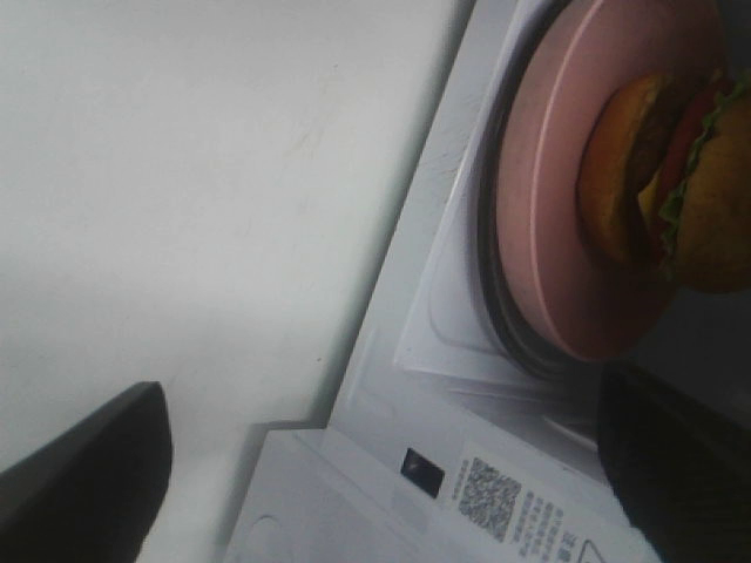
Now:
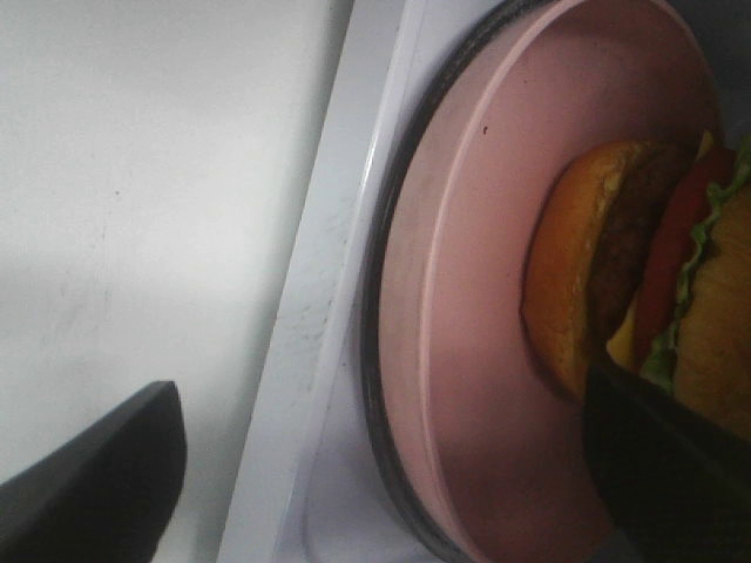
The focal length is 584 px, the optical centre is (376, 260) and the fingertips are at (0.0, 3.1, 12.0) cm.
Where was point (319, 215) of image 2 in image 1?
[457, 95]
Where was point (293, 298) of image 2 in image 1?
[434, 149]
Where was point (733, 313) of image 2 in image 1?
[723, 169]
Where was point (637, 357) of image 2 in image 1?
[657, 204]
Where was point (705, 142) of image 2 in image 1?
[716, 75]
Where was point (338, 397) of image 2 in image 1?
[460, 215]
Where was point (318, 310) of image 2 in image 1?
[453, 156]
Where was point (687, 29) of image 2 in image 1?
[711, 0]
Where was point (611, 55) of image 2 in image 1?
[656, 15]
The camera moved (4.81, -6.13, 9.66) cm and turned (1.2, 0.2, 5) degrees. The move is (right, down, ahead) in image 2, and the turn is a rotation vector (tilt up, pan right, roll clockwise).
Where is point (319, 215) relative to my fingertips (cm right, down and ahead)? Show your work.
In image 1: (457, 95)
Lens distortion: small
Corrected for the turn = (457, 95) rotated by (-1.2, -0.2, -5) degrees = (440, 102)
Parallax in x = 440 - 319 = 121 px
Pixels from centre = 440 - 376 = 64 px
Depth = (focal length * move right - pixels from centre * move ahead) / parallax = (584 * 4.81 - 64 * 9.66) / 121 = (2809.04 - 618.24) / 121 = 2190.8 / 121 = 18.1 cm
Right of the camera = (x - centre x) * depth / focal length = (319 - 376) * 18.1 / 584 = -1.8 cm
Down from the camera = (y - centre y) * depth / focal length = (215 - 260) * 18.1 / 584 = -1.4 cm
Offset = (right, down, depth) - fingertips = (-1.8, -1.4, 18.1) - (0.0, 3.1, 12.0) = (-1.8, -4.5, 6.1) cm
Between the fingers? no
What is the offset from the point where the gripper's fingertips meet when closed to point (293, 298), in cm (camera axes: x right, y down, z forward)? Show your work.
In image 1: (434, 149)
Lens distortion: small
Corrected for the turn = (434, 149) rotated by (-1.2, -0.2, -5) degrees = (422, 157)
Parallax in y = 157 - 298 = -141 px
Pixels from centre = 157 - 260 = -103 px
Depth = (focal length * move down - pixels from centre * move ahead) / parallax = (584 * (-6.13) - (-103) * 9.66) / (-141) = (-3579.92 - (-994.98)) / (-141) = -2584.94 / (-141) = 18.3 cm
Right of the camera = (x - centre x) * depth / focal length = (293 - 376) * 18.3 / 584 = -2.6 cm
Down from the camera = (y - centre y) * depth / focal length = (298 - 260) * 18.3 / 584 = 1.2 cm
Offset = (right, down, depth) - fingertips = (-2.6, 1.2, 18.3) - (0.0, 3.1, 12.0) = (-2.6, -1.9, 6.3) cm
Between the fingers? no
